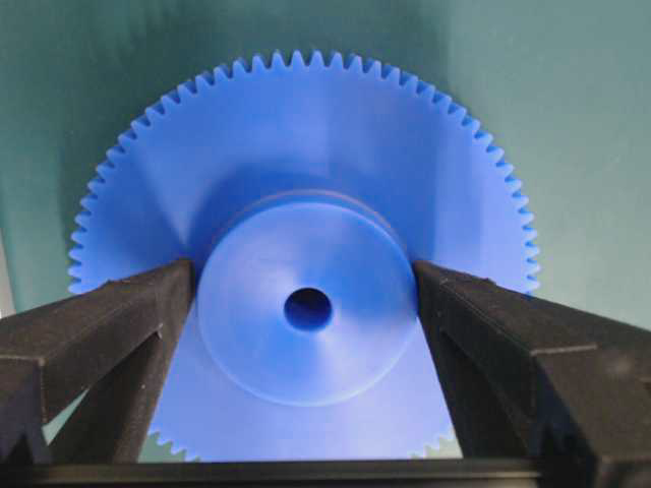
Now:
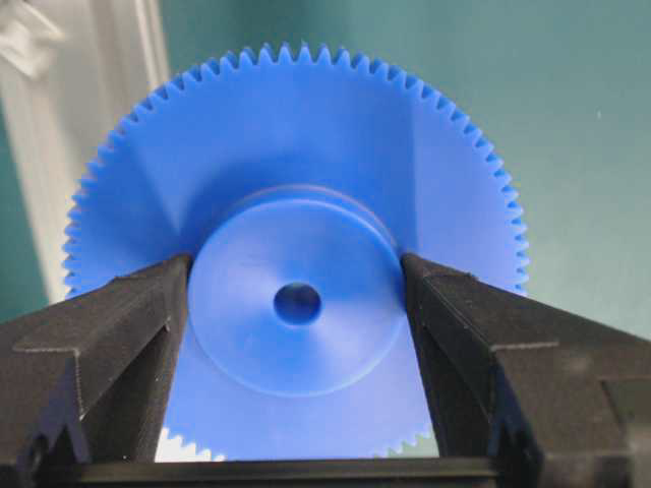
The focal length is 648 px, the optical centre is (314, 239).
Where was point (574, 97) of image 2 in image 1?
out of view
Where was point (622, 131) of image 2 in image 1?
out of view
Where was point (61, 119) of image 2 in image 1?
out of view
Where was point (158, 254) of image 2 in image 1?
moved
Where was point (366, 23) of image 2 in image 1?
out of view
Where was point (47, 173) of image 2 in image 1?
out of view
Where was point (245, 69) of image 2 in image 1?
moved
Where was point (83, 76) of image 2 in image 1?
out of view
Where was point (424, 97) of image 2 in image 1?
moved
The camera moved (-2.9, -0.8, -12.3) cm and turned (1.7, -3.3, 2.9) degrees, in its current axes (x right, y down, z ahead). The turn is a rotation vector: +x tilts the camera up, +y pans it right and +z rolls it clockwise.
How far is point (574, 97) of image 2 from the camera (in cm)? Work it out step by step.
Same point in image 1: out of view, so can't triangulate
Depth ≈ 28.1 cm
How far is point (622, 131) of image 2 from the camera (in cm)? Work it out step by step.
Same point in image 1: out of view, so can't triangulate
Depth ≈ 28.5 cm
